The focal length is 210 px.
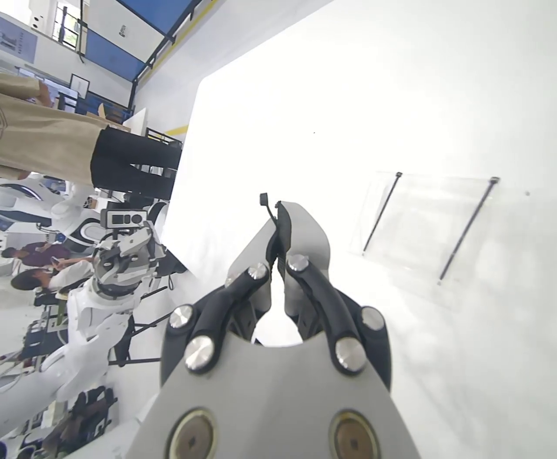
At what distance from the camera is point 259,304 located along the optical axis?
0.282 ft

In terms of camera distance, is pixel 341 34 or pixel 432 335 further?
pixel 341 34

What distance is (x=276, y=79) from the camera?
39.2 cm

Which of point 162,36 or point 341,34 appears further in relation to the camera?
point 162,36

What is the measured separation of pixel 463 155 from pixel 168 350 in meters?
0.276

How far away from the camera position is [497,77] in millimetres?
184

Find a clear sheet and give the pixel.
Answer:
(435, 226)

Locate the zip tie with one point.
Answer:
(269, 211)

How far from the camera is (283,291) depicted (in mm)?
319

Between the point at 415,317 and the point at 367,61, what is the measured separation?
1.076 feet

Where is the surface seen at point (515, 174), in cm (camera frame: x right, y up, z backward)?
(20.4, 4.1, -17.2)

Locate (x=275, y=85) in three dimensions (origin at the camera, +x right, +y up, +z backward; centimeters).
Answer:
(-1.4, 27.1, -39.2)

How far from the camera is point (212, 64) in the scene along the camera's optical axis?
189.7 cm

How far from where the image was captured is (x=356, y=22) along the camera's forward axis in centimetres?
28.6

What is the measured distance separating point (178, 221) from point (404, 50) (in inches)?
26.03

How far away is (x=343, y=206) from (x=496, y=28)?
0.729 ft

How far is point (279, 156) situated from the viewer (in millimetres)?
365

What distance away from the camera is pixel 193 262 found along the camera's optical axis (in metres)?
0.531

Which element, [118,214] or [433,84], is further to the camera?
[118,214]
